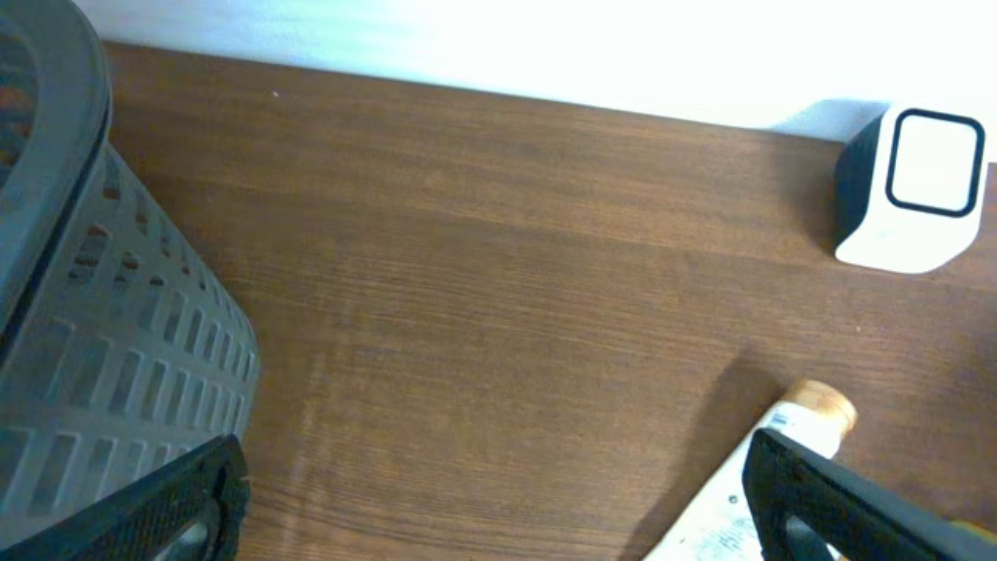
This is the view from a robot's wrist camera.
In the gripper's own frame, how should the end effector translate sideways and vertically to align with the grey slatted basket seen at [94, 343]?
15.9 centimeters left, 3.6 centimeters down
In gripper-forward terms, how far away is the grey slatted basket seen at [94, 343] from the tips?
9.6 centimeters
